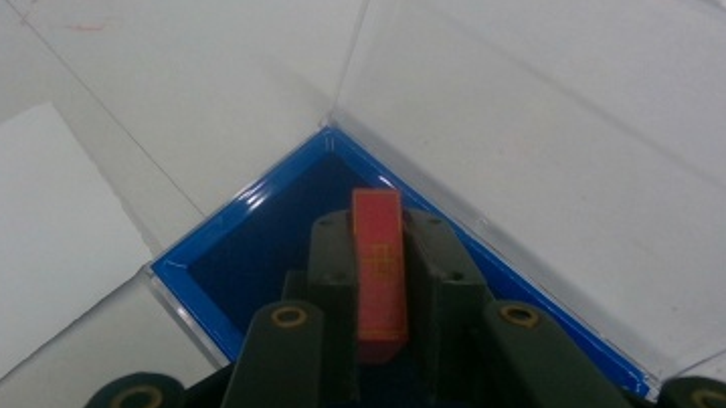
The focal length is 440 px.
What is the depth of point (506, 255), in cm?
16.0
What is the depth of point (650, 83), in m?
0.196
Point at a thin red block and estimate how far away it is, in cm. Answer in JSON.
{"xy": [379, 273], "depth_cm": 9.3}
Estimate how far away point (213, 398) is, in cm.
6.5
